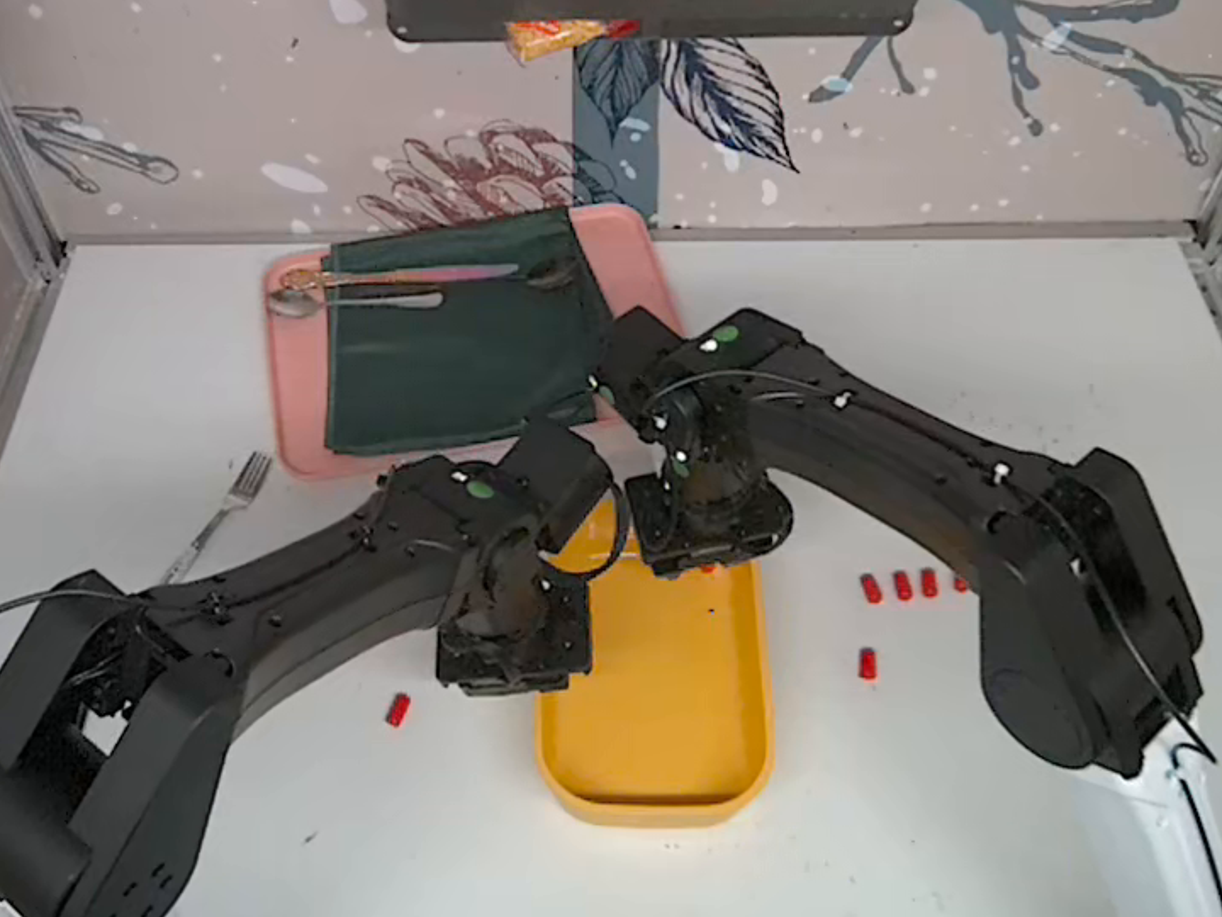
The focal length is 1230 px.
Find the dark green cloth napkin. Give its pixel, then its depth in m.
(389, 369), 1.122 m
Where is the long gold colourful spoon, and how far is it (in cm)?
(301, 272), 120.7 cm
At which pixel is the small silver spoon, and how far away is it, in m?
(289, 299), 1.166 m
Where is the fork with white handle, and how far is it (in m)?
(246, 484), 1.052 m
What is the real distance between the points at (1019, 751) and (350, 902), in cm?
47.3
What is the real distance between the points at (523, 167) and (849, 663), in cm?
57.1
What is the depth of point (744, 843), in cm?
85.9
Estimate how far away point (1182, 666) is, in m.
0.59
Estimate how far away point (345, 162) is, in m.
1.22
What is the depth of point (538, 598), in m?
0.77
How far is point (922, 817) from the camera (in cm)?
86.6
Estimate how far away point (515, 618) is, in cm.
74.3
